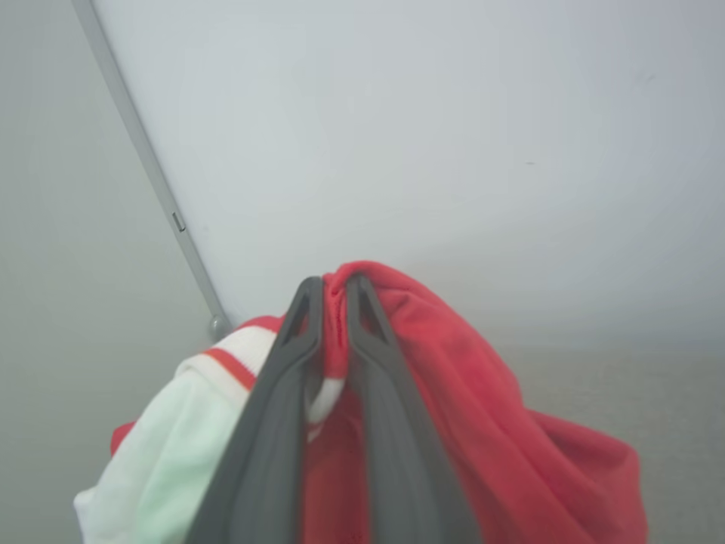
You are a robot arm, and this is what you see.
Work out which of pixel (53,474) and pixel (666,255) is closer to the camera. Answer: pixel (53,474)
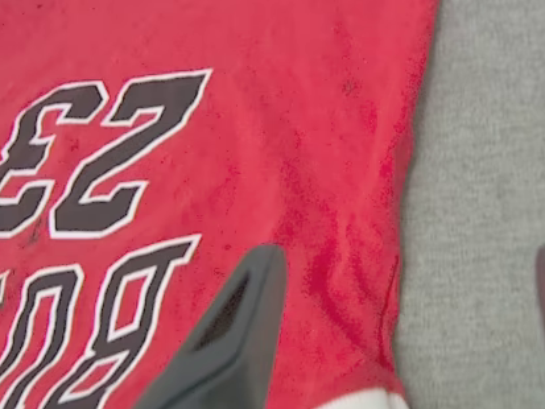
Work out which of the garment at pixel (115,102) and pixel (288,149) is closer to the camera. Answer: pixel (288,149)
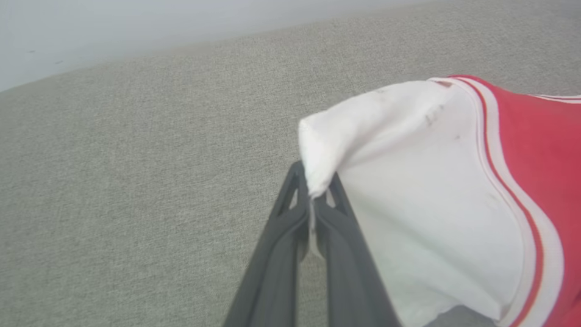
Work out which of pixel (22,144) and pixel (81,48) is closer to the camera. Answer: pixel (22,144)
